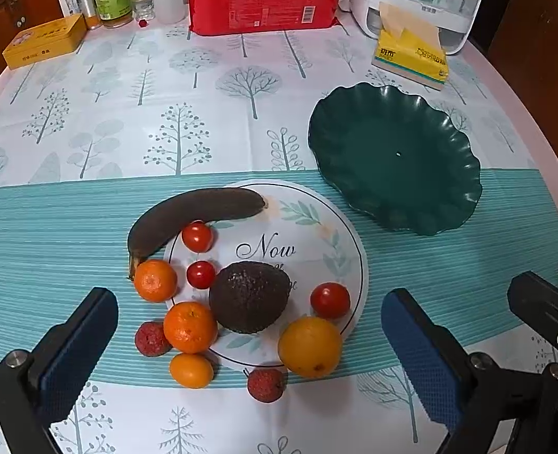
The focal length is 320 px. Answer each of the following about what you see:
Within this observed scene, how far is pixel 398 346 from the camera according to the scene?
0.10 meters

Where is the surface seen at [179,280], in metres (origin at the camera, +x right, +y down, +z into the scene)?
(-0.093, 0.052, 0.293)

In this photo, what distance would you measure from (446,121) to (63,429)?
1.948 ft

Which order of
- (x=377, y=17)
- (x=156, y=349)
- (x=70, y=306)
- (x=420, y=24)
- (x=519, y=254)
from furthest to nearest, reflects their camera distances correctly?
(x=377, y=17)
(x=420, y=24)
(x=519, y=254)
(x=70, y=306)
(x=156, y=349)

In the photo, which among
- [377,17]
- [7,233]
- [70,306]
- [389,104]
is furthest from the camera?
[377,17]

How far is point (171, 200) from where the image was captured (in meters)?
0.30

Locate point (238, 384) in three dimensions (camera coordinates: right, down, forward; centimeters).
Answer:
(-3.2, 13.8, 25.4)

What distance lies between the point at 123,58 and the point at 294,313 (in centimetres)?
49.5

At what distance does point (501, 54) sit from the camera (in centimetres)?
158.6

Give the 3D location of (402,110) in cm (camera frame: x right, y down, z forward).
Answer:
(18.3, -16.4, 42.0)

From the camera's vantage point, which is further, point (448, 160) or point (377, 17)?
point (377, 17)

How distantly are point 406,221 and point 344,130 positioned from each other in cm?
14.9

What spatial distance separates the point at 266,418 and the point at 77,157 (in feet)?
1.22

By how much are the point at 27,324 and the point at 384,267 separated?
379 millimetres

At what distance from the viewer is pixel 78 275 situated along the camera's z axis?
0.28 m

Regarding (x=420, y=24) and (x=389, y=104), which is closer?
(x=389, y=104)

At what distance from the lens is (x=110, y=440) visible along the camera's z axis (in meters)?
0.21

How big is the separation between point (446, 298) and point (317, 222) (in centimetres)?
16.8

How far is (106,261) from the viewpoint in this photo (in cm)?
29.2

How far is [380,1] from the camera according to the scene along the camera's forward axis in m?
0.45

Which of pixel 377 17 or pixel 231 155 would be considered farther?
pixel 377 17

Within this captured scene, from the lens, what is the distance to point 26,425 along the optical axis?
1.65 inches

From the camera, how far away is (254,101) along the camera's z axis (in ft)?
1.37
